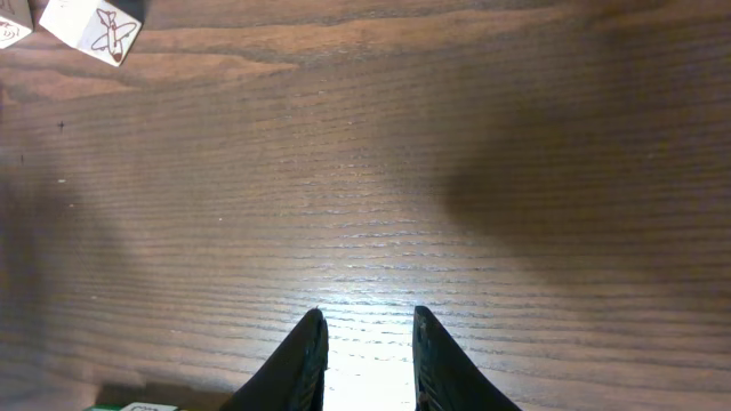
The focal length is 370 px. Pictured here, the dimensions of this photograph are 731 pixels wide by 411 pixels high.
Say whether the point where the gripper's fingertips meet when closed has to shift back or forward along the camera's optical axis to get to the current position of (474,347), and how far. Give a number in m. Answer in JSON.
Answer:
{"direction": "forward", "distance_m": 0.070}

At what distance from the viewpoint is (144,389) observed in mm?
209

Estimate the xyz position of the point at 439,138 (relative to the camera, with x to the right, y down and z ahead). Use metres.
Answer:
(0.036, -0.030, 0.172)

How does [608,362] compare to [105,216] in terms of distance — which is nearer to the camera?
[608,362]

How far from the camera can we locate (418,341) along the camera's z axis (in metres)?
0.084

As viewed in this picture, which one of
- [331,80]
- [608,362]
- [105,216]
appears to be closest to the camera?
[608,362]

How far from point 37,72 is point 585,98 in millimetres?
319

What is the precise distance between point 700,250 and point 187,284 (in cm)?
23.9

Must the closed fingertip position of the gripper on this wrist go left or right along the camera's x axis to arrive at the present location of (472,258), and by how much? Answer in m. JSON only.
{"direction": "right", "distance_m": 0.050}

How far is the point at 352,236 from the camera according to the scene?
0.594 feet

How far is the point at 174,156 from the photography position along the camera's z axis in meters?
0.209

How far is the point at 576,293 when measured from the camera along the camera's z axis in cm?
15.6

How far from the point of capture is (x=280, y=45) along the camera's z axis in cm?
19.5

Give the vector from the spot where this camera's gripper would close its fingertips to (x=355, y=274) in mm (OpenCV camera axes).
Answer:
(-3, -1, 85)

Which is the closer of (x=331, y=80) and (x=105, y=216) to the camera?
(x=331, y=80)

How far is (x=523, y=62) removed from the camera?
16.4 centimetres

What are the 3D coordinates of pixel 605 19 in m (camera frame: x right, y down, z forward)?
(0.104, -0.078, 0.156)

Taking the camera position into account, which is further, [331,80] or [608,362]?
[331,80]

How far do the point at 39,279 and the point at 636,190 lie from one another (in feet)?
1.085

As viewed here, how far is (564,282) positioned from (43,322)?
0.297 meters

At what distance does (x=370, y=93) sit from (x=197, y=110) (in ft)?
0.327

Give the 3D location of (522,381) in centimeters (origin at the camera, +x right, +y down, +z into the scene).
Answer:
(7.0, 7.7, 16.0)

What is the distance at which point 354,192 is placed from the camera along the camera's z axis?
0.181 meters

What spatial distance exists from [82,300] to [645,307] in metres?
0.294

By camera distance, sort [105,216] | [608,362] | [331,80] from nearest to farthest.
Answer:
[608,362] < [331,80] < [105,216]

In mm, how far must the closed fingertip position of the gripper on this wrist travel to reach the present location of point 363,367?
94

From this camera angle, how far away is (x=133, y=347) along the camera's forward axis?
0.212 m
